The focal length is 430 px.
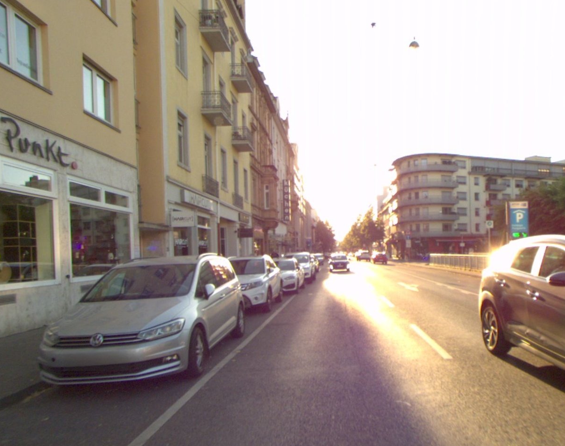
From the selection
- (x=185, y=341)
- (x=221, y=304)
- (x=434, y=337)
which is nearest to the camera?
(x=185, y=341)

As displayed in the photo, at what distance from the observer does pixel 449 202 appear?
2782 inches

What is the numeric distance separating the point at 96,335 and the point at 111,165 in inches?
349

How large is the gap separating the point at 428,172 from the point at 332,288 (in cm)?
5825

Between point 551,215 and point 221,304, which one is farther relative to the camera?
point 551,215

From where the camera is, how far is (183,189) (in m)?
18.4

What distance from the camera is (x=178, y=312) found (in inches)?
224

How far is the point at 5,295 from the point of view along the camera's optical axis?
8.97m

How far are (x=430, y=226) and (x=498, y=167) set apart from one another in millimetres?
18842

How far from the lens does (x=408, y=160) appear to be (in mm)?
74552

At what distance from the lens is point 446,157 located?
72609mm

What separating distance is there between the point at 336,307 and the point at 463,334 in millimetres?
5651

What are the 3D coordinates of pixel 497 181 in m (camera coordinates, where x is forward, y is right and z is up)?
(76.13, 40.22, 7.84)

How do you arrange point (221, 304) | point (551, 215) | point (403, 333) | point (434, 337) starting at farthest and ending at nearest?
point (551, 215)
point (403, 333)
point (434, 337)
point (221, 304)

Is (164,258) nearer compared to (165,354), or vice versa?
(165,354)

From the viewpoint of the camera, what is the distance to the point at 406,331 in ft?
27.7

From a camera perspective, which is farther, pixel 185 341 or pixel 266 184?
pixel 266 184

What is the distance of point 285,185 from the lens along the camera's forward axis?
49.8 m

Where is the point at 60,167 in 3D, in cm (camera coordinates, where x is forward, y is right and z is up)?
(1090, -507, 125)

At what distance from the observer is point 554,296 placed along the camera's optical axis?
4.05m

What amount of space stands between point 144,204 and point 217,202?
22.5ft

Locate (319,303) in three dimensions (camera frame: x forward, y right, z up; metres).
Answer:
(14.41, 1.32, -2.77)

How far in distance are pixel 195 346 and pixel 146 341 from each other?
0.82 metres
